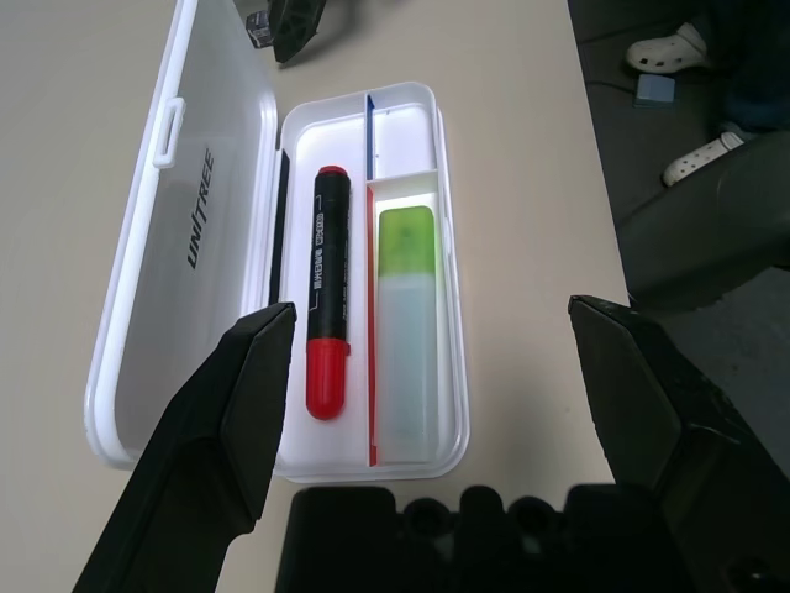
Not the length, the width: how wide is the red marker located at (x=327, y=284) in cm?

I'd put it at 1.7 cm.

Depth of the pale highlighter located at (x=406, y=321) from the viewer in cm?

Roughly 21.8 cm.

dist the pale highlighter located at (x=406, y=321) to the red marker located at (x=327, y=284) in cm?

Somewhere around 4.0 cm.

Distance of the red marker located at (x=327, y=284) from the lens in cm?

It's 22.4 cm away.

